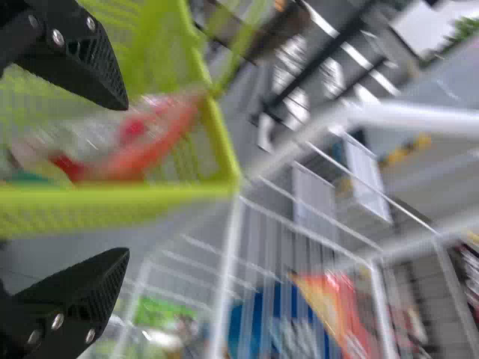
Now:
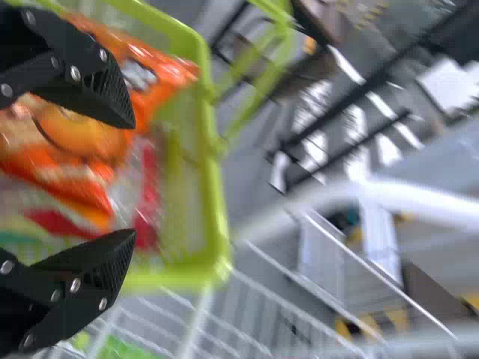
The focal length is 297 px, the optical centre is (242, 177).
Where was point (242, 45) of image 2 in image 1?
[213, 7]
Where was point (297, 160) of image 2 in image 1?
[281, 120]
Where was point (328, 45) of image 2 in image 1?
[301, 0]
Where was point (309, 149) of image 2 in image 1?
[291, 108]
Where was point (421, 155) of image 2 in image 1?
[399, 99]
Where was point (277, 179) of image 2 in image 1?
[264, 141]
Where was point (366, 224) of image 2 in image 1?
[353, 172]
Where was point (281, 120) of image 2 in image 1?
[260, 82]
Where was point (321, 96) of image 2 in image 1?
[297, 53]
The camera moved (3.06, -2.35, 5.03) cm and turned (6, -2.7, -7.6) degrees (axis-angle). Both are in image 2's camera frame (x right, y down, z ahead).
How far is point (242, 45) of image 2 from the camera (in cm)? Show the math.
In image 1: (213, 7)
Lens distortion: small
Without the rotation = (213, 7) rotated by (-6, 2.7, 7.6) degrees = (248, 45)
Shift in x = 248 - 242 = 6 px, too small to triangulate
Depth by eye ≈ 183.8 cm
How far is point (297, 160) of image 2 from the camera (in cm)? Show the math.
In image 1: (281, 120)
Lens distortion: small
Without the rotation = (281, 120) rotated by (-6, 2.7, 7.6) degrees = (300, 158)
Shift in x = 300 - 297 = 3 px, too small to triangulate
Depth by eye ≈ 232.6 cm
